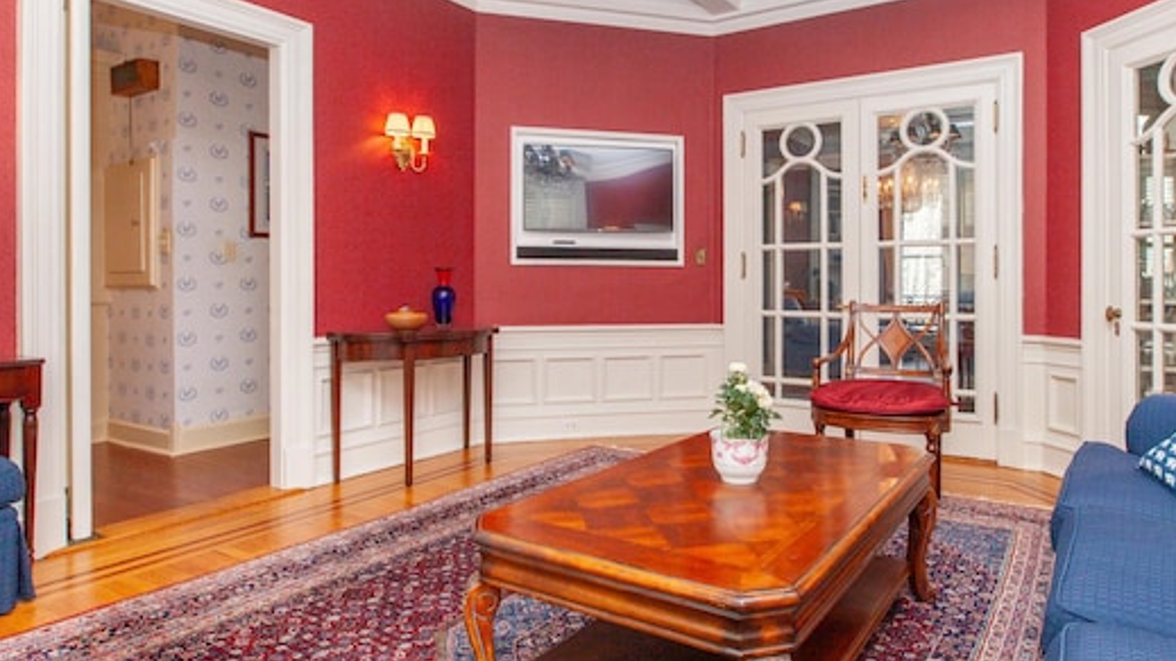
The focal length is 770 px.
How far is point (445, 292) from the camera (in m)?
4.195
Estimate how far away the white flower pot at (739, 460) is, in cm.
200.2
